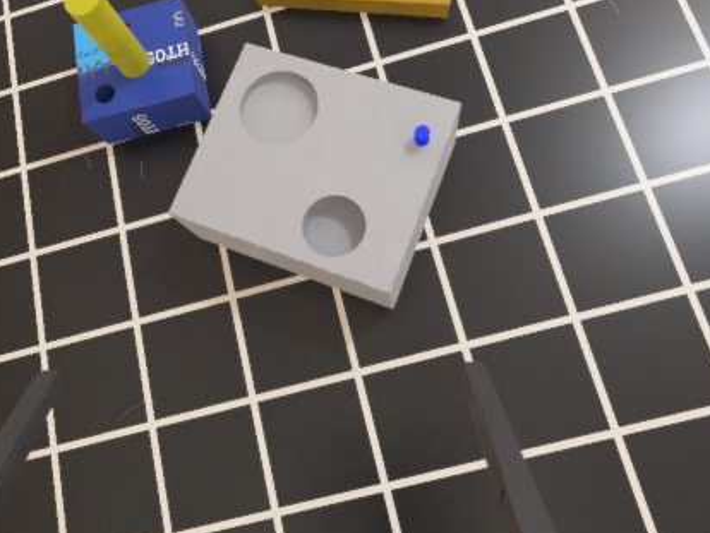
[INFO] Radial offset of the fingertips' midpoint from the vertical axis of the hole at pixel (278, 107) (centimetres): 13.6
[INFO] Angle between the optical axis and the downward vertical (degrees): 13
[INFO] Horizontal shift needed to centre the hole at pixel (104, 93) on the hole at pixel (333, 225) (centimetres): 15.6
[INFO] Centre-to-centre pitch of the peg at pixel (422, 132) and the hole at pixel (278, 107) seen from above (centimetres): 7.3
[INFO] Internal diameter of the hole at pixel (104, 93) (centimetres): 1.2
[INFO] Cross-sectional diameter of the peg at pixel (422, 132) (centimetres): 0.7
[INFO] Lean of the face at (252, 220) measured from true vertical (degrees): 90
